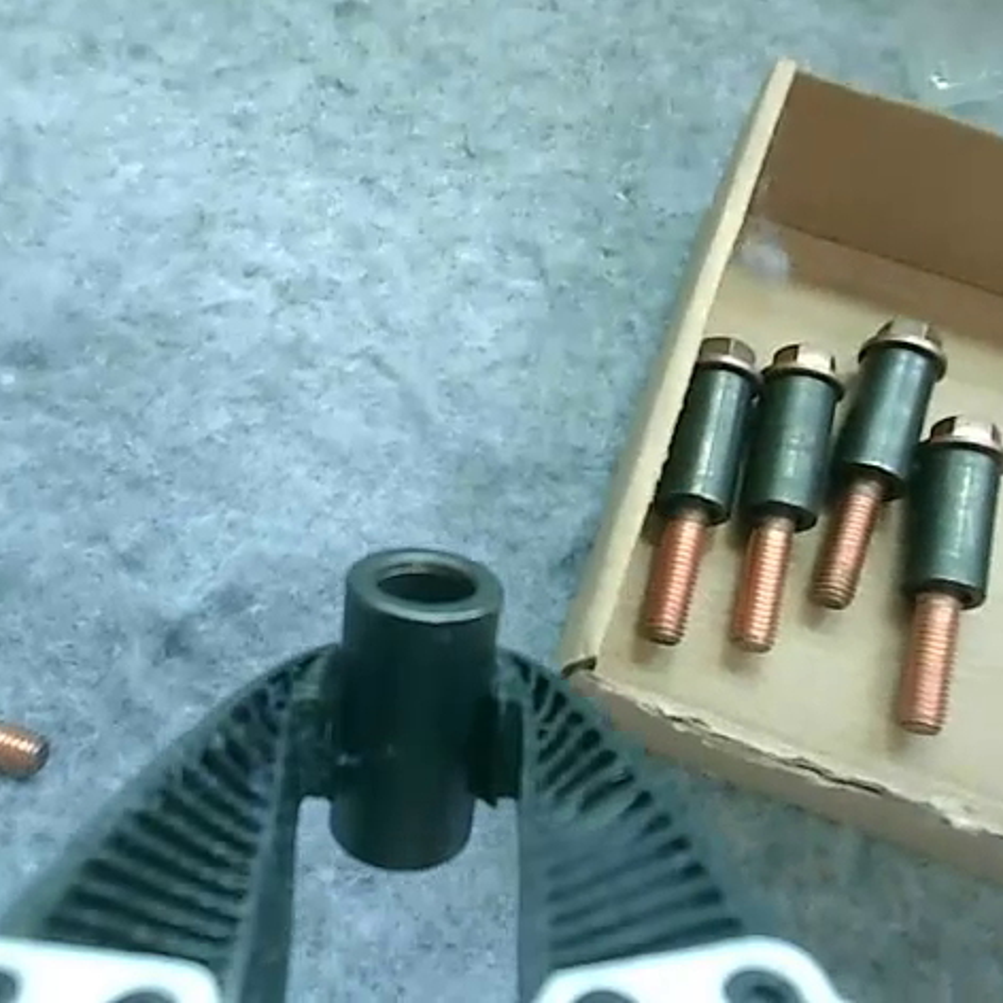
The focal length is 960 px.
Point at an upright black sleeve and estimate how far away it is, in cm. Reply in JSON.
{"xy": [421, 644], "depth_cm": 11.3}
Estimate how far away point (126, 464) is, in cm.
22.7
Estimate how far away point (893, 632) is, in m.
0.221
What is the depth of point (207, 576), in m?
0.217
